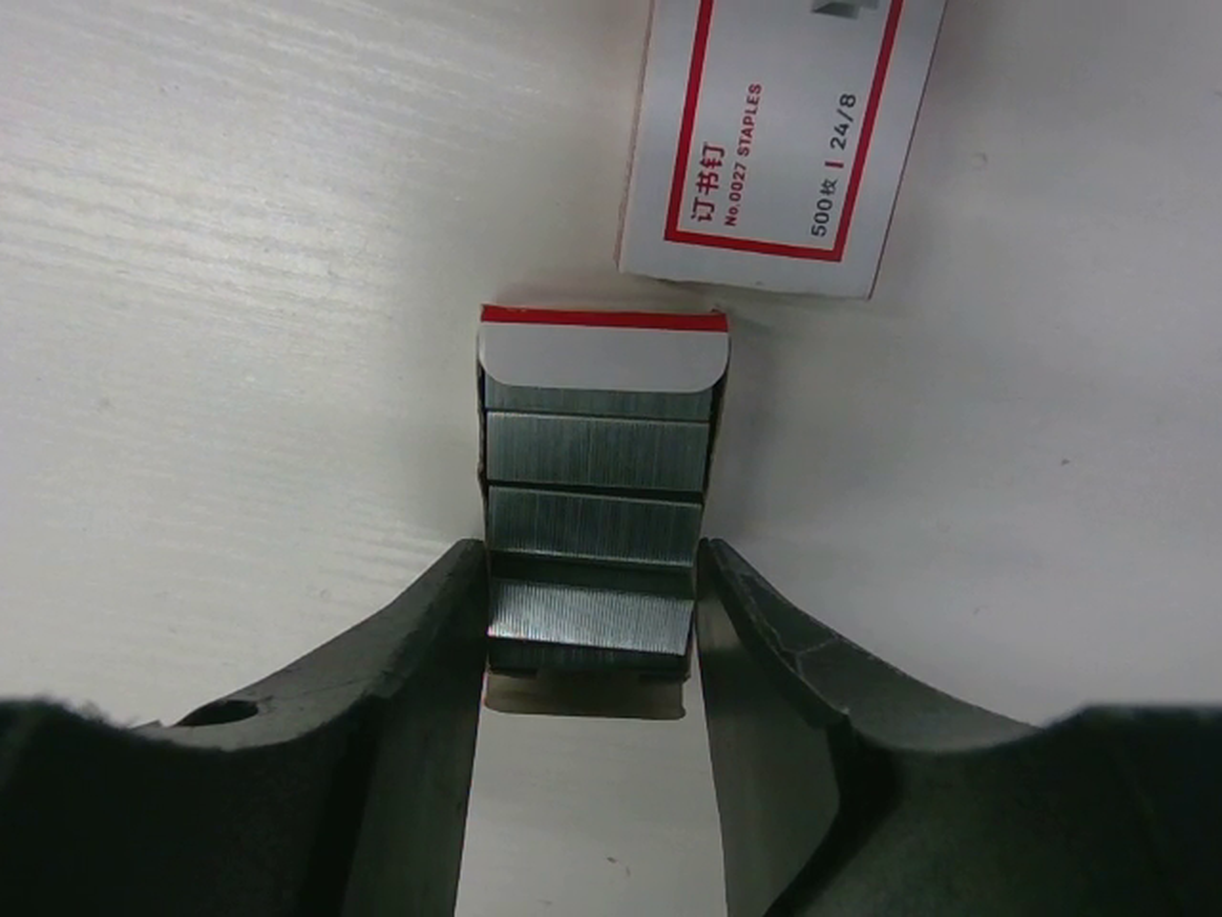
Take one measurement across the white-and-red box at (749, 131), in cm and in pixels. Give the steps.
Actual size ≈ 3.8 cm
Endpoints: (639, 116), (905, 154)
Size in pixels = √((905 − 639)² + (154 − 116)²) = 269 px
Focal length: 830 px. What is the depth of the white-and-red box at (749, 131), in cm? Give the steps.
Depth = focal length × actual size ÷ size in pixels = 830 × 3.8 ÷ 269 = 11.7 cm
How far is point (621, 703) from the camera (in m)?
0.15
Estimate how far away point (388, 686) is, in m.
0.08
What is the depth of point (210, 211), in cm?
12.5
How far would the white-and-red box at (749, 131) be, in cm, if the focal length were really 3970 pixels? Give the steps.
Depth = focal length × actual size ÷ size in pixels = 3970 × 3.8 ÷ 269 = 56.1 cm
